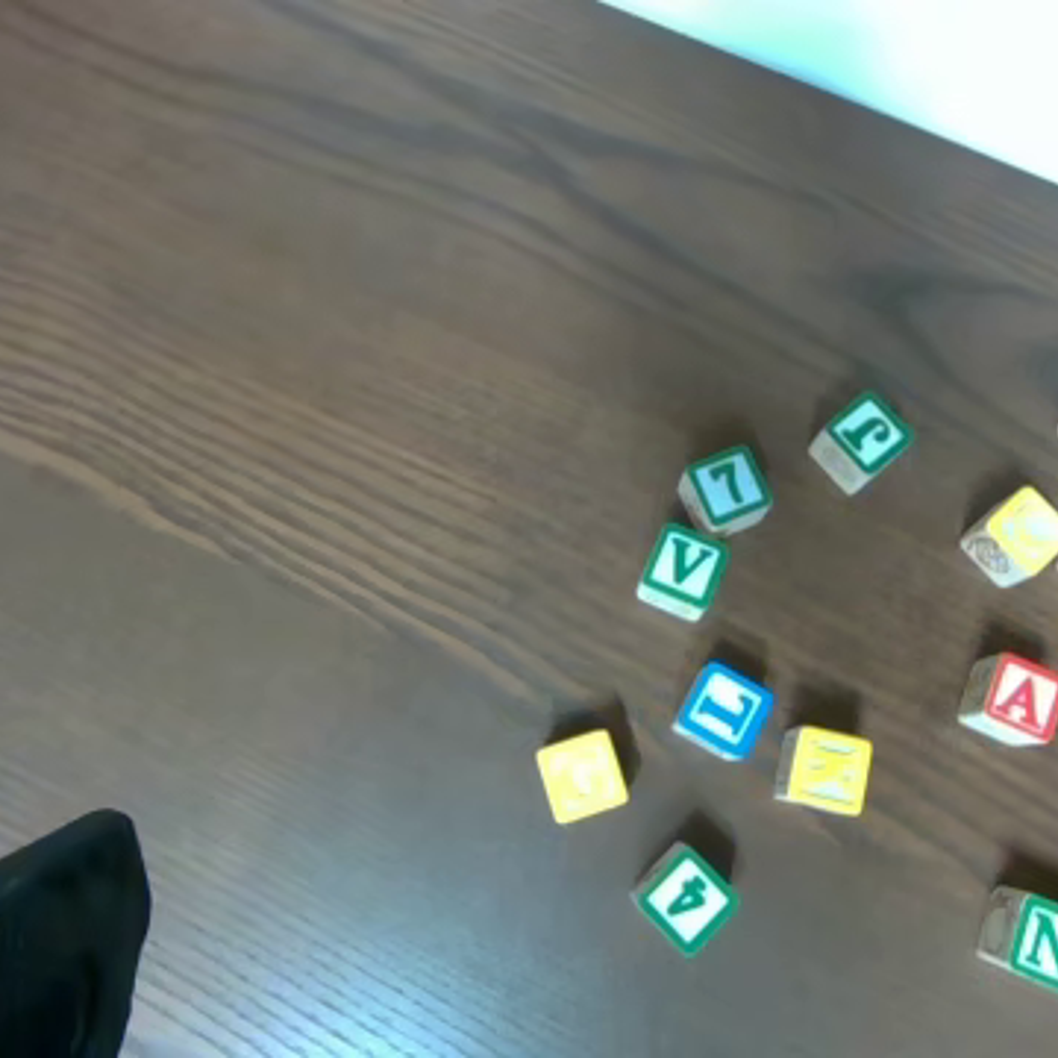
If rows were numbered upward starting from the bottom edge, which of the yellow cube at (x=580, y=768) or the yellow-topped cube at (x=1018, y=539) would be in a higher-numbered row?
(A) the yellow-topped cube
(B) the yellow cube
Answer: (A)
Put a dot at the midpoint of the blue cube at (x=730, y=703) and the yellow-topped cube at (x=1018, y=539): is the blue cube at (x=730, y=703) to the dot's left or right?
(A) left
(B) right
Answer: (A)
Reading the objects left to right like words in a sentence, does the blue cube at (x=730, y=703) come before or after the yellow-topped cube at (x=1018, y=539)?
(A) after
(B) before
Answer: (B)
